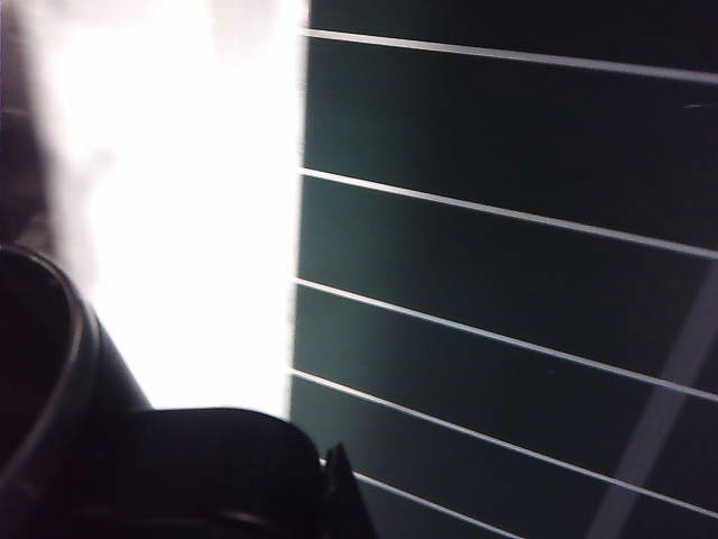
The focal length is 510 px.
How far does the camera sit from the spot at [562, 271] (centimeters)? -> 27.7
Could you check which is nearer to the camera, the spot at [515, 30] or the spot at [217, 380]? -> spot at [515, 30]
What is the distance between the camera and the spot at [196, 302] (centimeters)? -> 35.0
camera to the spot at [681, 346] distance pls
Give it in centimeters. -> 27.0
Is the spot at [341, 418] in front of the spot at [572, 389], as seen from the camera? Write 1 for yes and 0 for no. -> 0
